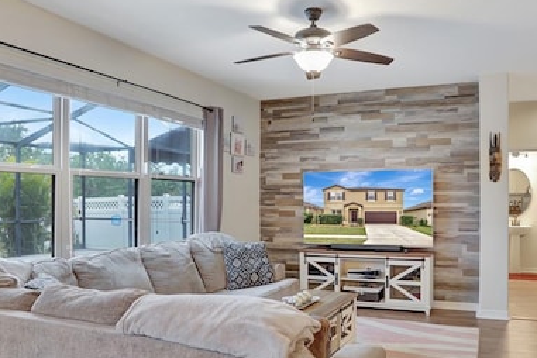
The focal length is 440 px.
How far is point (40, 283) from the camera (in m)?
2.516
